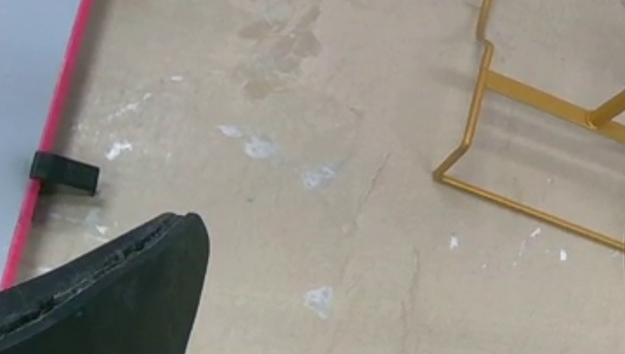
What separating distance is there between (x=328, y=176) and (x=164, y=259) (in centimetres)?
30.3

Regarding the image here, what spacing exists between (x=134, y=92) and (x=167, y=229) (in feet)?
1.005

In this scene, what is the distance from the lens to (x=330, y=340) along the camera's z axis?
1.338ft

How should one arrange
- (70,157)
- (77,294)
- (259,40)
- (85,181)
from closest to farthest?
(77,294) → (85,181) → (70,157) → (259,40)

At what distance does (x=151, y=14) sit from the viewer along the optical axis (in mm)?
446

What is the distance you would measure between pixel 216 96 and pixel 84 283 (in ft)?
1.094

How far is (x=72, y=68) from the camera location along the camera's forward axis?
0.428 m

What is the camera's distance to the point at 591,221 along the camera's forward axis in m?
0.455

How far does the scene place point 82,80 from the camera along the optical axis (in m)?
0.428

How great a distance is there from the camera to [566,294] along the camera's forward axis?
43.7 centimetres

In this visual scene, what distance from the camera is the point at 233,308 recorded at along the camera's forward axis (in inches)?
15.94

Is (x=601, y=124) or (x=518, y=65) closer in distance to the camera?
(x=601, y=124)

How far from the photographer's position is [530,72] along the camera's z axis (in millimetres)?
481

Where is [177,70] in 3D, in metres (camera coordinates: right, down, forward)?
(-0.074, -0.061, 0.439)

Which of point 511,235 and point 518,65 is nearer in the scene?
point 511,235

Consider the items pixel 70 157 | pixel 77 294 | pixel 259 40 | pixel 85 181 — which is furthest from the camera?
pixel 259 40

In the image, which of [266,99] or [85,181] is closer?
[85,181]

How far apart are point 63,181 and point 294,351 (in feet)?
0.463

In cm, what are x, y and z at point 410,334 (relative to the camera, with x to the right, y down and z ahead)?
(5.5, 8.6, 41.6)

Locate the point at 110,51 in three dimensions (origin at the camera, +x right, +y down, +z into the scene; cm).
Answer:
(-11.0, -7.1, 43.5)

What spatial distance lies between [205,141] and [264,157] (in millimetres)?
33

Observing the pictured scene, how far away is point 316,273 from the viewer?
1.368 ft

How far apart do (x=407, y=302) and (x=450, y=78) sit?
144 mm
